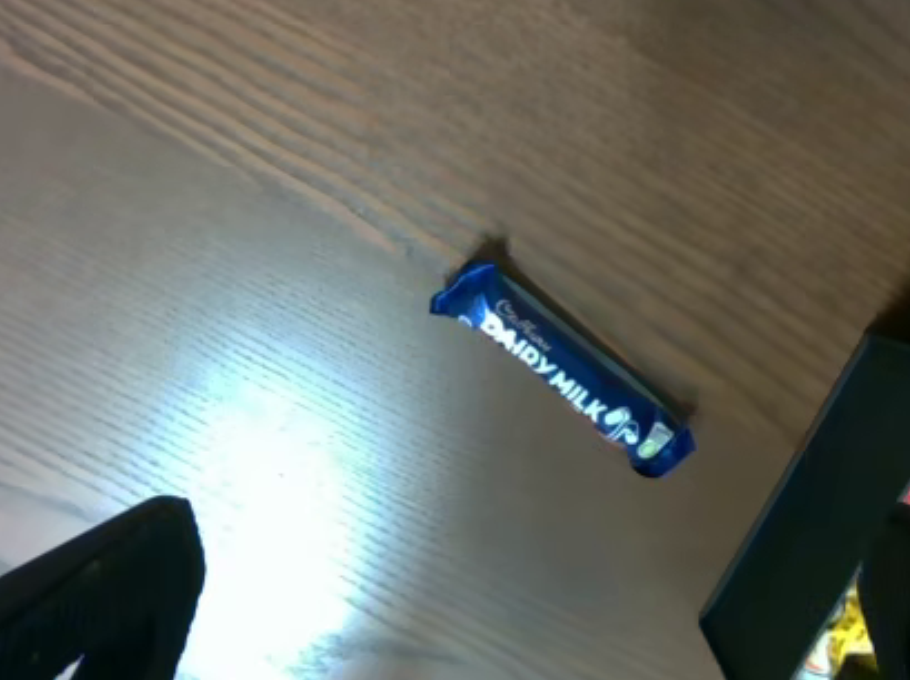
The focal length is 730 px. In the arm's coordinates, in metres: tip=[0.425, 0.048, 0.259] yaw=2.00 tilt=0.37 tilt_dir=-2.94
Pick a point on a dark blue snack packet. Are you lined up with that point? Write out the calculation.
Dark blue snack packet: at (483, 301)
Going straight down, the gripper lands at: (477, 308)
Error right in the picture ~ 0.003 m
Error up in the picture ~ 0.004 m
Picture right, in the arm's axes = (cos(yaw), sin(yaw)) = (cos(2.00), sin(2.00)) = (-0.416, 0.909)
Picture up, in the arm's axes = (-sin(yaw), cos(yaw)) = (-0.909, -0.416)
Move = error right * picture right + error up * picture up = 0.003 * (-0.416, 0.909) + 0.004 * (-0.909, -0.416) = (-0.005, 0.001) m
Target = tip + move = (0.425, 0.048) + (-0.005, 0.001) = (0.420, 0.049) m
Length of the move = sqrt((-0.005)**2 + 0.001**2) = 0.005 m
Lined up (within 0.02 m)? 0.005 < 0.02, so yes
